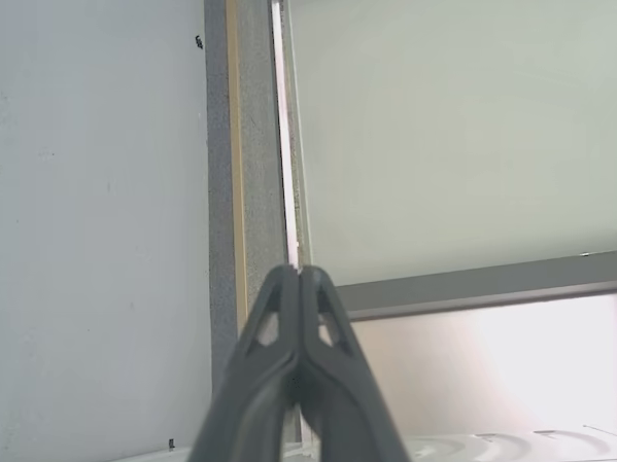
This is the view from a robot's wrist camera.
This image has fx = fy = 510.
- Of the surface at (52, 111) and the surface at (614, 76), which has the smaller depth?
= surface at (52, 111)
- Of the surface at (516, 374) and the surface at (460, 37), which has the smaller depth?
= surface at (516, 374)
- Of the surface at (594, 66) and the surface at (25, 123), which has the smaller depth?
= surface at (25, 123)
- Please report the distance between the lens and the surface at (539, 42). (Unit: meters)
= 1.51
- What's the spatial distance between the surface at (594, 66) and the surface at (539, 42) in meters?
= 0.18
